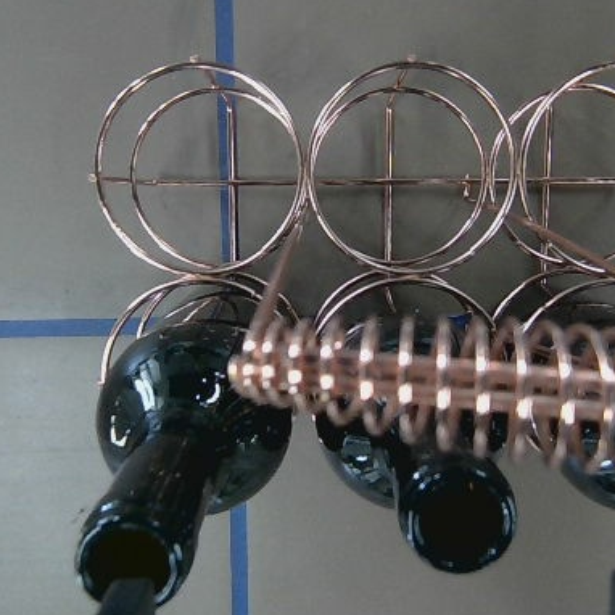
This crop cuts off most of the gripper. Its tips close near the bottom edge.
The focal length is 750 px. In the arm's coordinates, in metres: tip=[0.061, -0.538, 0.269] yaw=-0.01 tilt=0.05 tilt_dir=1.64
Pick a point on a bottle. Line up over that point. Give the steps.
Bottle: pixel (195, 475)
Where the gripper would land: (358, 462)
Gap right in the image ≈ -0.046 m
Gap up in the image ≈ 0.012 m
Image right, in the arm's axes = (cos(yaw), sin(yaw)) = (cos(-0.01), sin(-0.01)) = (1.000, -0.010)
Image up, in the arm's axes = (-sin(yaw), cos(yaw)) = (0.010, 1.000)
Move = gap right × image right + gap up × image up = -0.046 × (1.000, -0.010) + 0.012 × (0.010, 1.000) = (-0.046, 0.012) m
Goal = tip + move = (0.061, -0.538) + (-0.046, 0.012) = (0.015, -0.526) m
Length of the move = √((-0.046)² + 0.012²) = 0.048 m
Lined up already (within 0.02 m)? 0.048 ≥ 0.02, so no
